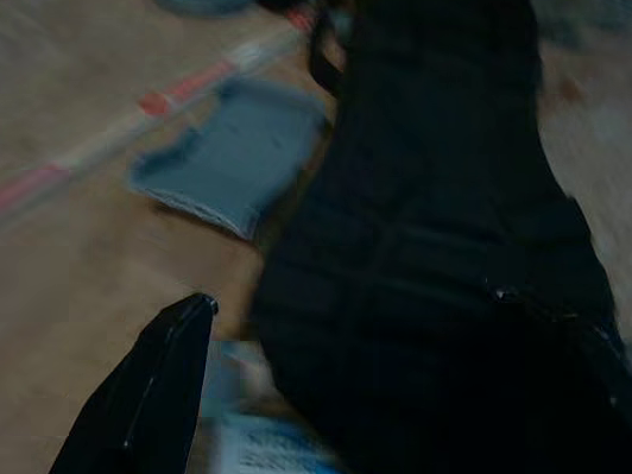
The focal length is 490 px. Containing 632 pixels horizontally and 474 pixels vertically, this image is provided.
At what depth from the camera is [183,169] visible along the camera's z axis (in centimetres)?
17.1

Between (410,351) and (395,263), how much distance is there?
0.023 m

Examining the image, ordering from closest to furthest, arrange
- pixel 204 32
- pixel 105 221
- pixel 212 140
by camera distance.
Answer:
pixel 105 221, pixel 212 140, pixel 204 32

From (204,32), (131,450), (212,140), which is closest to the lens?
(131,450)

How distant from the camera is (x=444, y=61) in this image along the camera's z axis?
17.1cm

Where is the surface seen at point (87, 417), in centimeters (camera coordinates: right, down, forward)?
(-3.2, 2.6, 6.7)

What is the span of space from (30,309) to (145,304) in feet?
0.112

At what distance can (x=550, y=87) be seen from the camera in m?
0.216

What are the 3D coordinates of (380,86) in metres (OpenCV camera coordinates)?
(0.022, -0.051, 0.162)

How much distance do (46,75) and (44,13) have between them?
1.79 inches

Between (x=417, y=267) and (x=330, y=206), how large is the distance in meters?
0.028

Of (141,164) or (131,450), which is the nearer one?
(131,450)

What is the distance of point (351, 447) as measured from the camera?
97mm

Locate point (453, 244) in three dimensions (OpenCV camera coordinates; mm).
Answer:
(35, 2, 124)

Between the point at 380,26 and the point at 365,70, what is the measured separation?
0.023 meters

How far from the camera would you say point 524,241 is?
12.9 centimetres

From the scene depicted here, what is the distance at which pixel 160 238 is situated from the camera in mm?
158

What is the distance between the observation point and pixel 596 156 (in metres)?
0.195

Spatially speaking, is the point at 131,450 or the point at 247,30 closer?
the point at 131,450

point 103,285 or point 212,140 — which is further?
point 212,140

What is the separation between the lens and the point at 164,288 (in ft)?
0.487

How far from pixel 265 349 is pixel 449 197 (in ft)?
0.215

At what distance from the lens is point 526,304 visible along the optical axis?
9.3cm
